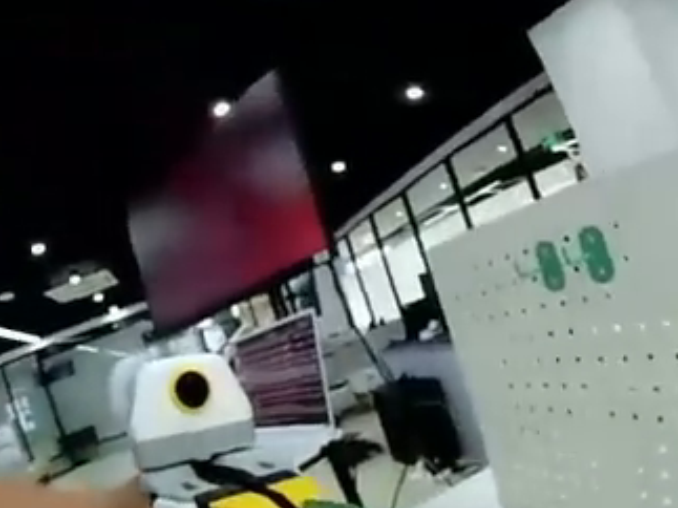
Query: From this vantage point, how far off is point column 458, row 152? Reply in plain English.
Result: In camera coordinates, point column 458, row 152 has a depth of 4.62 m.
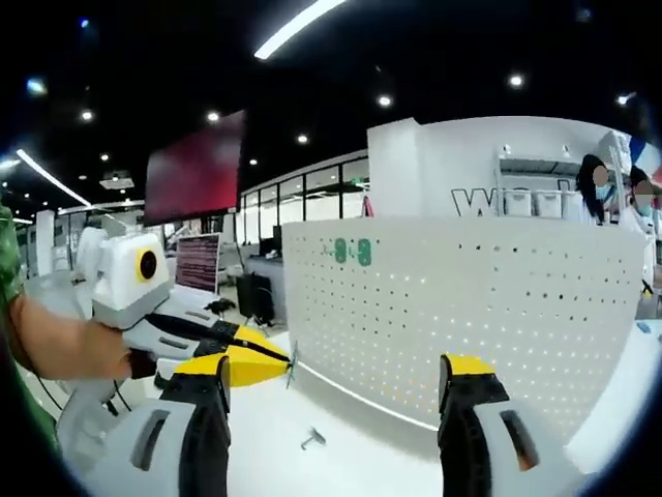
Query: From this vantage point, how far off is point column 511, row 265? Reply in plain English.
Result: In camera coordinates, point column 511, row 265 has a depth of 0.20 m.
